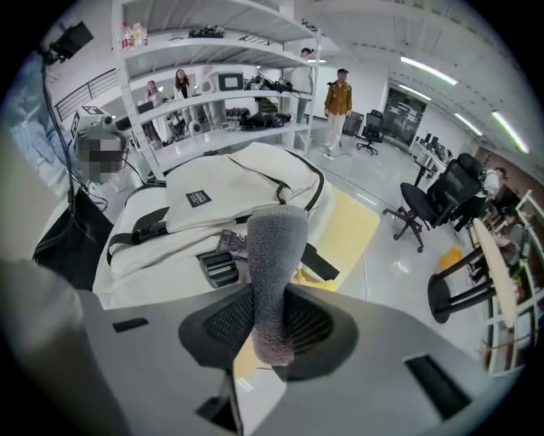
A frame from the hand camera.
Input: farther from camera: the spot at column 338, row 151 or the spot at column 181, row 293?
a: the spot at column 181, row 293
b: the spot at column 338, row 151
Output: b: the spot at column 338, row 151
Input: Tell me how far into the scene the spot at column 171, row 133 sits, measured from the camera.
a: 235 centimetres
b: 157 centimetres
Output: a: 235 centimetres
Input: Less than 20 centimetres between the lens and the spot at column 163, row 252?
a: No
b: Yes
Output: b: Yes
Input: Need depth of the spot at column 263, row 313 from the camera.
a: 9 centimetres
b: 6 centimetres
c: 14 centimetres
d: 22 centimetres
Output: a: 9 centimetres
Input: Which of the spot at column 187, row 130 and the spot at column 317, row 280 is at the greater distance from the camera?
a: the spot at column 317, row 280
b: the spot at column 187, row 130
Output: b: the spot at column 187, row 130
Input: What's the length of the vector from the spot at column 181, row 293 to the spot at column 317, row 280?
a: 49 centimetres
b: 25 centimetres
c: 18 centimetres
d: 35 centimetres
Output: c: 18 centimetres
